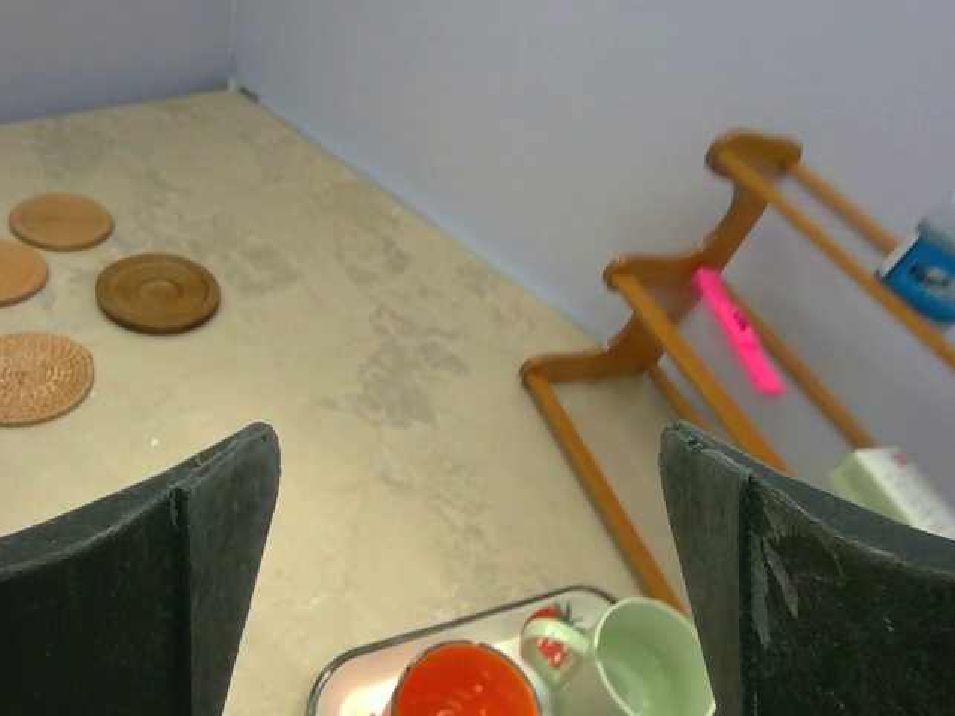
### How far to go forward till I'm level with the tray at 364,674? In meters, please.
0.03 m

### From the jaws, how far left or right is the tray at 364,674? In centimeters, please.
left 7 cm

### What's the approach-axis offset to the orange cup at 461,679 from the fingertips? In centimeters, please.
2 cm

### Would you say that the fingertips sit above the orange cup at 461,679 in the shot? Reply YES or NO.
YES

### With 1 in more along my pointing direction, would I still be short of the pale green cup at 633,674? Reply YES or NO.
YES

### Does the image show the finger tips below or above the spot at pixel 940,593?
above

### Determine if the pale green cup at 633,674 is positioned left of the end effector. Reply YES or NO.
NO

